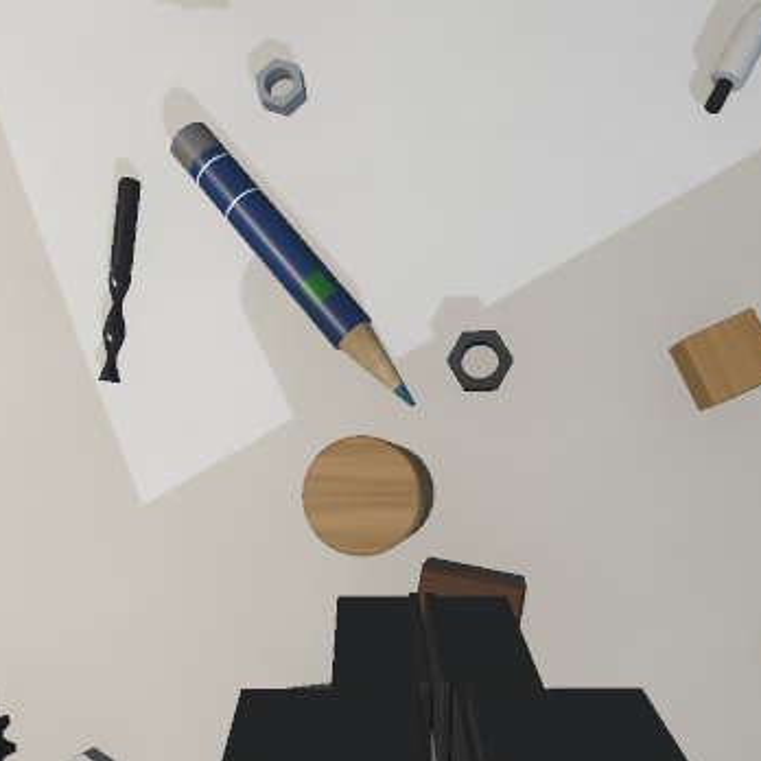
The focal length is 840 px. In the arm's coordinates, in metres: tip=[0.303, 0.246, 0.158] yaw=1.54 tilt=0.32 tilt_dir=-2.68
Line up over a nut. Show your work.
Nut: pixel (471, 342)
Where the gripper would land: (457, 555)
Error right in the picture ≈ 0.006 m
Error up in the picture ≈ 0.072 m
Picture right, in the arm's axes = (cos(yaw), sin(yaw)) = (cos(1.54), sin(1.54)) = (0.031, 1.000)
Picture up, in the arm's axes = (-sin(yaw), cos(yaw)) = (-1.000, 0.031)
Move = error right * picture right + error up * picture up = 0.006 * (0.031, 1.000) + 0.072 * (-1.000, 0.031) = (-0.072, 0.008) m
Goal = tip + move = (0.303, 0.246) + (-0.072, 0.008) = (0.231, 0.254) m
Distance to move = sqrt((-0.072)^2 + 0.008^2) = 0.072 m
Lined up to begin with (within 0.02 m)? 0.072 >= 0.02, so no
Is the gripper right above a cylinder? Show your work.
Cylinder: pixel (366, 495)
Where the gripper would land: (457, 555)
Error right in the picture ≈ -0.023 m
Error up in the picture ≈ 0.021 m
Picture right, in the arm's axes = (cos(yaw), sin(yaw)) = (cos(1.54), sin(1.54)) = (0.031, 1.000)
Picture up, in the arm's axes = (-sin(yaw), cos(yaw)) = (-1.000, 0.031)
Move = error right * picture right + error up * picture up = -0.023 * (0.031, 1.000) + 0.021 * (-1.000, 0.031) = (-0.022, -0.022) m
Goal = tip + move = (0.303, 0.246) + (-0.022, -0.022) = (0.281, 0.224) m
Distance to move = sqrt((-0.022)^2 + (-0.022)^2) = 0.031 m
Lined up (within 0.02 m)? 0.031 >= 0.02, so no
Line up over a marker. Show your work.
Marker: pixel (285, 252)
Where the gripper would land: (457, 555)
Error right in the picture ≈ -0.056 m
Error up in the picture ≈ 0.103 m
Picture right, in the arm's axes = (cos(yaw), sin(yaw)) = (cos(1.54), sin(1.54)) = (0.031, 1.000)
Picture up, in the arm's axes = (-sin(yaw), cos(yaw)) = (-1.000, 0.031)
Move = error right * picture right + error up * picture up = -0.056 * (0.031, 1.000) + 0.103 * (-1.000, 0.031) = (-0.105, -0.053) m
Goal = tip + move = (0.303, 0.246) + (-0.105, -0.053) = (0.198, 0.193) m
Distance to move = sqrt((-0.105)^2 + (-0.053)^2) = 0.118 m
Lined up to begin with (within 0.02 m)? 0.118 >= 0.02, so no
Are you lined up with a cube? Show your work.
Cube: pixel (727, 359)
Where the gripper would land: (457, 555)
Error right in the picture ≈ 0.084 m
Error up in the picture ≈ 0.063 m
Picture right, in the arm's axes = (cos(yaw), sin(yaw)) = (cos(1.54), sin(1.54)) = (0.031, 1.000)
Picture up, in the arm's axes = (-sin(yaw), cos(yaw)) = (-1.000, 0.031)
Move = error right * picture right + error up * picture up = 0.084 * (0.031, 1.000) + 0.063 * (-1.000, 0.031) = (-0.060, 0.086) m
Goal = tip + move = (0.303, 0.246) + (-0.060, 0.086) = (0.243, 0.332) m
Distance to move = sqrt((-0.060)^2 + 0.086^2) = 0.105 m
Lined up (within 0.02 m)? 0.105 >= 0.02, so no
